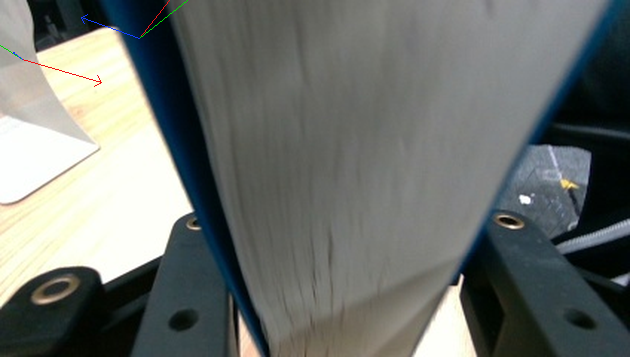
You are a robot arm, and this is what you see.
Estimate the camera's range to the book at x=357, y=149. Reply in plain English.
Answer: 47 mm or so.
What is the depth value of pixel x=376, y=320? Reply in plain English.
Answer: I'd estimate 76 mm.
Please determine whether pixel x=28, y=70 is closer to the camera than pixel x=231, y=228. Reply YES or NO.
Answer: NO
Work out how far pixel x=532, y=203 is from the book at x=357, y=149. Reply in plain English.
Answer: Roughly 1457 mm.
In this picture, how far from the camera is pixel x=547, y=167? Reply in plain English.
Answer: 1399 mm.
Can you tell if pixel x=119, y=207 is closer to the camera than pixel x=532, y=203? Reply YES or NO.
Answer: YES
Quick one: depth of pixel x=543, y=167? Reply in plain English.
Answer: Maybe 1398 mm.
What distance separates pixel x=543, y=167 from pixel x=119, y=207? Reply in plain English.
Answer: About 1625 mm.
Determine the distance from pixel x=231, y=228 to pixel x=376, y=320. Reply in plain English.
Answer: They're about 44 mm apart.
